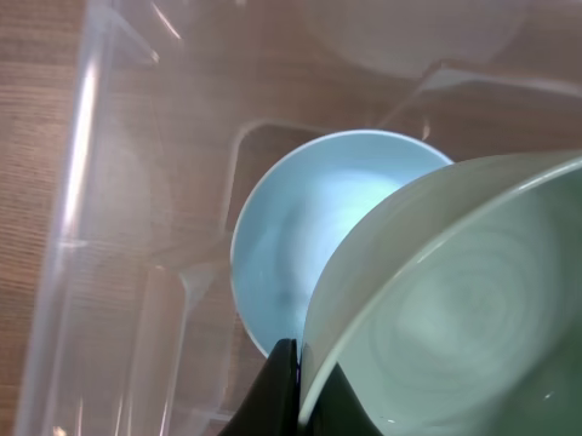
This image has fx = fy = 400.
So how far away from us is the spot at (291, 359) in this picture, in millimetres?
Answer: 81
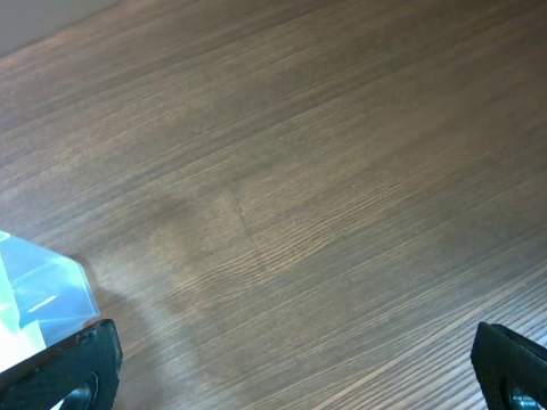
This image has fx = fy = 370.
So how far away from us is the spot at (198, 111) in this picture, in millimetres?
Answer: 425
